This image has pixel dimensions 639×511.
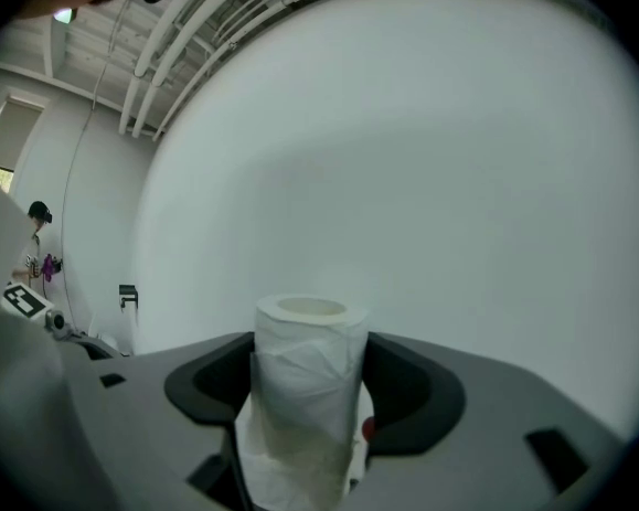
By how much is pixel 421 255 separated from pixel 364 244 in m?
0.043

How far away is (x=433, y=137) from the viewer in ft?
0.370

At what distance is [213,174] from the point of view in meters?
0.268

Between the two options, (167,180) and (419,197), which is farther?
(167,180)

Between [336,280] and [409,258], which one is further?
[336,280]

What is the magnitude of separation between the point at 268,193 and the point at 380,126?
0.142 m

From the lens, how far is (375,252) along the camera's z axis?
0.419 feet

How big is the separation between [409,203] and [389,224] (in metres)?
0.024

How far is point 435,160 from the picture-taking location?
0.112 meters

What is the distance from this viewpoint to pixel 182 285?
0.276 meters

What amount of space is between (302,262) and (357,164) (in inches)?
4.11

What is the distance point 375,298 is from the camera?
4.87 inches

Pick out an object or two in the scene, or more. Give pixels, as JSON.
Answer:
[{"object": "roll", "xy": [307, 382]}]

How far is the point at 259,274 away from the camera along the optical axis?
17.9 cm

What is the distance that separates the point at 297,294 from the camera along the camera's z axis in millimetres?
154

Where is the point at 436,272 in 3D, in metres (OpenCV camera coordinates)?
(0.083, 0.012, 0.107)

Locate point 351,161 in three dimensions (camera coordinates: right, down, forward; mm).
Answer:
(31, -89, 145)

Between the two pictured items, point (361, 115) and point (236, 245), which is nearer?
point (361, 115)
